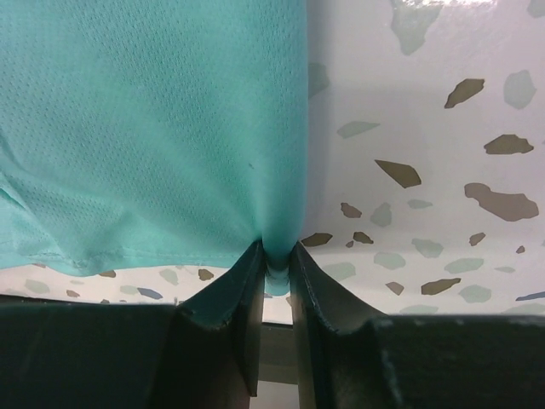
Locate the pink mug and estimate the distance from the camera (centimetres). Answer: Pink mug not found.
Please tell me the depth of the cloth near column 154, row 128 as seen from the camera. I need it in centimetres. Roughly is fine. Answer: About 10 centimetres.
